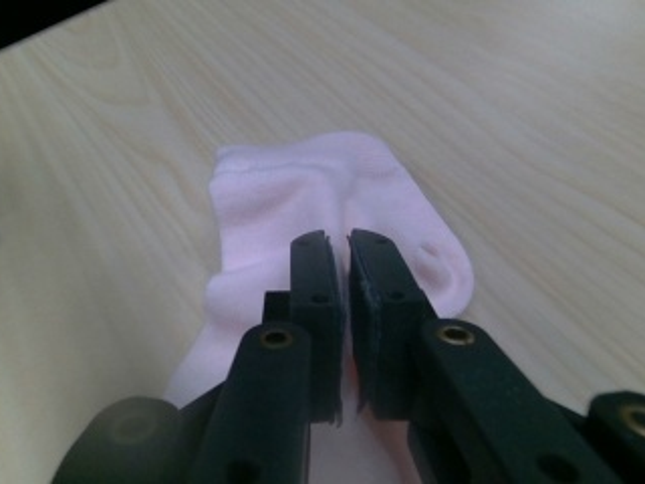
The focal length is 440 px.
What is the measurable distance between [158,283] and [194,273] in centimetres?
1.5

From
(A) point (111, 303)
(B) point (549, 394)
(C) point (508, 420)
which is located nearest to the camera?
(C) point (508, 420)

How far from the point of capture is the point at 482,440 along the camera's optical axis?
0.051 metres

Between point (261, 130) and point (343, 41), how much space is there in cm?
6.8

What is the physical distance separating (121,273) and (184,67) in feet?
0.381

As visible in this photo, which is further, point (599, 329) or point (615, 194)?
point (615, 194)

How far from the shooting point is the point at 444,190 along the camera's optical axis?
0.170m

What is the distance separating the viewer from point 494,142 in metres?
0.180

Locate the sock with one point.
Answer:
(317, 190)

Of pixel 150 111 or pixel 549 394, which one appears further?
pixel 150 111

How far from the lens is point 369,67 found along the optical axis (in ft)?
0.684

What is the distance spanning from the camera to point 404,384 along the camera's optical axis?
0.260ft

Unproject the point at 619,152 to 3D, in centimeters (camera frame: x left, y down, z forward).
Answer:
(-11.3, -3.4, 17.3)

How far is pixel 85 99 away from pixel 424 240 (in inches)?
7.30

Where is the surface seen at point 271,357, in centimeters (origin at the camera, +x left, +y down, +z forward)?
(0.8, 1.7, 6.4)

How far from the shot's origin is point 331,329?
7.6cm

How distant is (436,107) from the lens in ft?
0.630

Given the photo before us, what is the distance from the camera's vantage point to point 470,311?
0.140 meters
